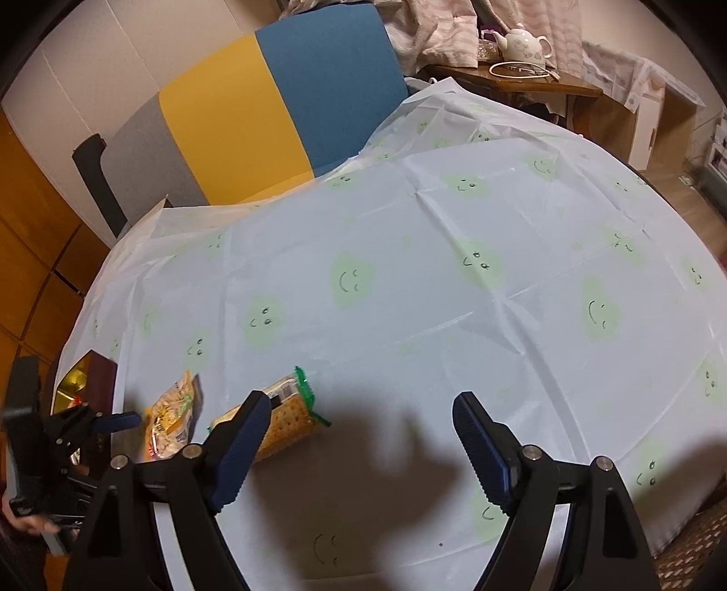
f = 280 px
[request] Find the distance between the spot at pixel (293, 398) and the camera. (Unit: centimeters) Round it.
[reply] 19cm
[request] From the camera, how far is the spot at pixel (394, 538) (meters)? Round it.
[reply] 0.14m
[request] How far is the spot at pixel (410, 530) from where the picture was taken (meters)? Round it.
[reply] 0.14m
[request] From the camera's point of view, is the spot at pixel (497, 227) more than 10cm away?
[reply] yes
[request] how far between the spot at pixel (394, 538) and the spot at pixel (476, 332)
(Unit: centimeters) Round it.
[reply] 17cm
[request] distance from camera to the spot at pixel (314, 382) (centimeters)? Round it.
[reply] 22cm
